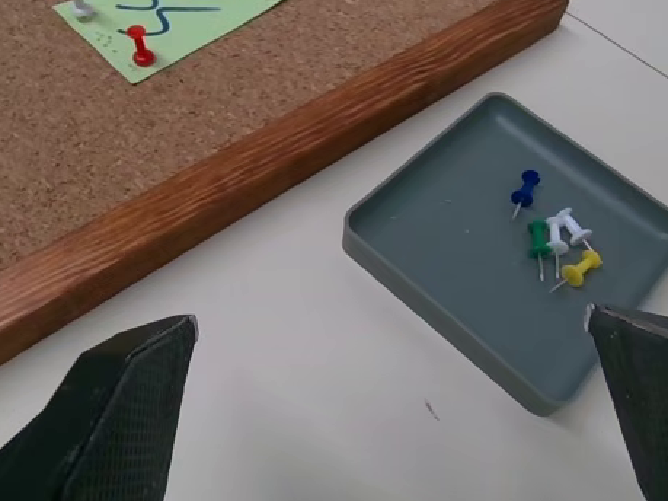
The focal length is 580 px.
The point at column 197, row 163 sits 189 millimeters from the camera.
The point at column 60, row 268 sits 168 millimeters from the camera.
The point at column 322, row 431 sits 163 millimeters from the camera.
The point at column 652, row 425 sits 81 millimeters from the camera.
The point at column 513, row 51 sits 243 millimeters from the camera.
The point at column 109, row 139 sits 194 millimeters from the camera.
